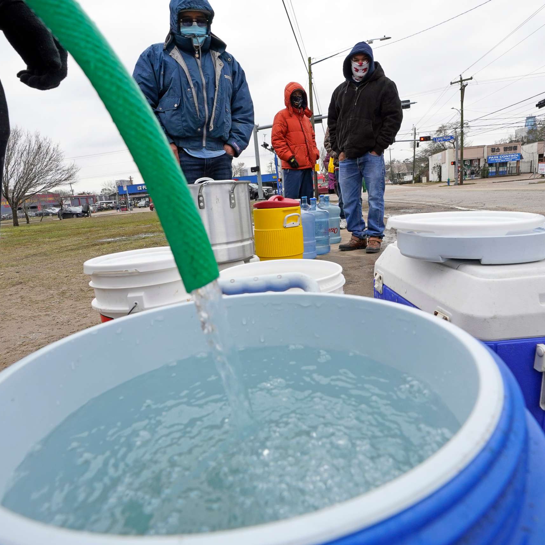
[request] Where along the depth axis is the large stainless steel pot at (225, 217), counting from the camera?
[reply] 2192 mm
[request] How far off is the spot at (9, 19) from whoever took this picture?
[reply] 1146 mm
[request] What's the camera's distance to the spot at (511, 310)?
[reply] 1012 mm
